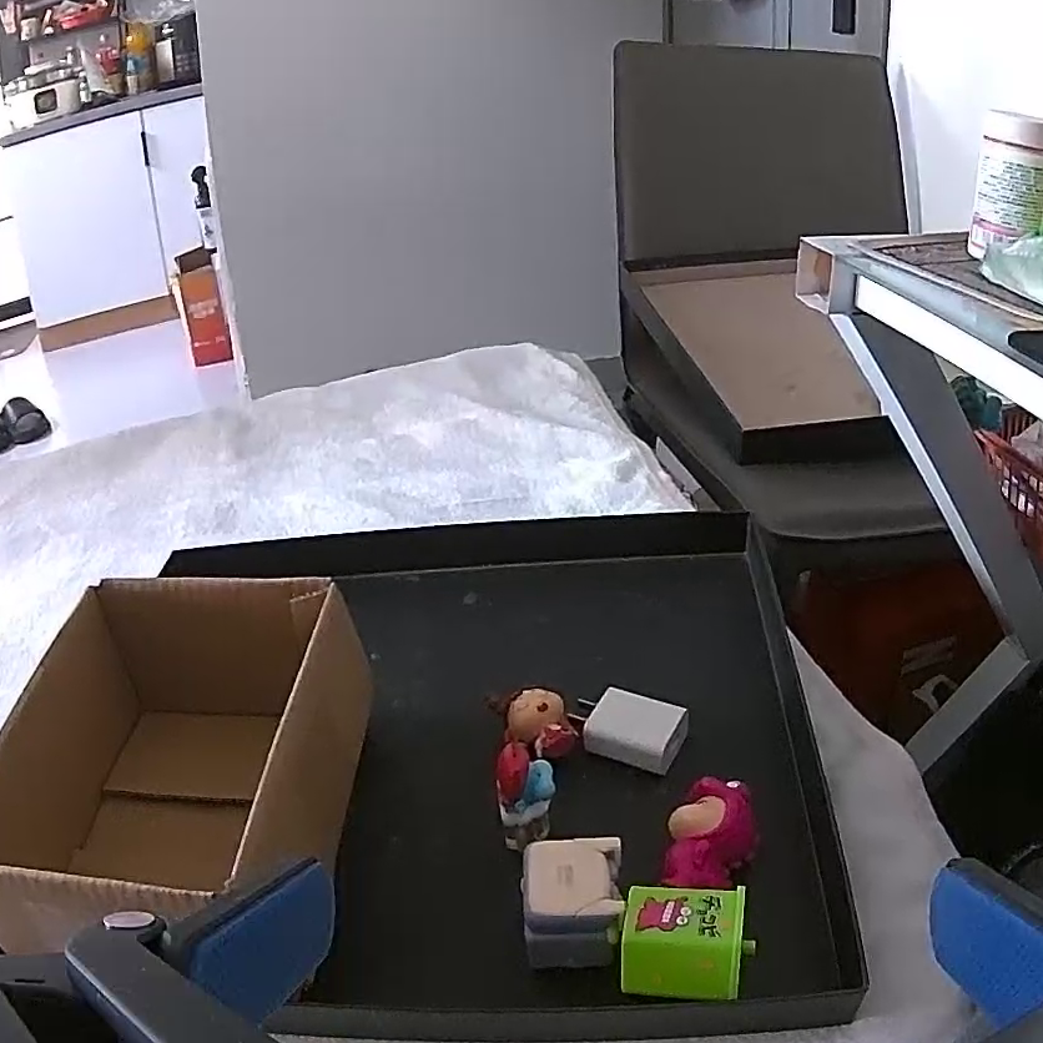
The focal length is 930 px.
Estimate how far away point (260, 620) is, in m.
0.47
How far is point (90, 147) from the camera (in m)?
2.14
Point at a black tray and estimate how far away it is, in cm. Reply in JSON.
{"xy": [729, 691], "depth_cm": 52.5}
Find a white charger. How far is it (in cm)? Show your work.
Position in the image: (635, 729)
Endpoints: (585, 717), (682, 744)
Apparent span = sqrt((682 - 585)^2 + (744 - 717)^2) = 101 px
True span ≈ 5.3 cm
Distance = focal length * true span / apparent span = 930 * 5.3 / 101 = 48.8 cm
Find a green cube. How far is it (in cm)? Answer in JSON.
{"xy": [685, 941], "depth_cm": 35.2}
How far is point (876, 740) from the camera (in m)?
0.49
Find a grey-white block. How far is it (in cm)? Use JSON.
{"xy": [567, 902], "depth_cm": 37.1}
